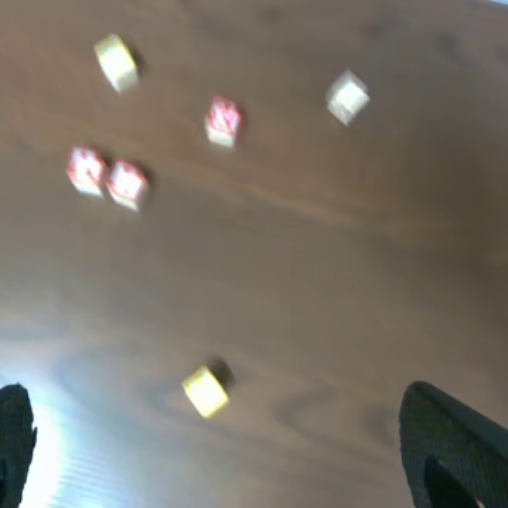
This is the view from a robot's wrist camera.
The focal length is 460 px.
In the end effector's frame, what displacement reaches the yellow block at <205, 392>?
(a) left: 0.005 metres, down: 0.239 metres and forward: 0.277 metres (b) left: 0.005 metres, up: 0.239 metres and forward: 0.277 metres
(a) left: 0.005 metres, down: 0.239 metres and forward: 0.277 metres
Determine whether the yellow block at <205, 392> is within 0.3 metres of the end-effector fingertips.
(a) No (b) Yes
(a) No
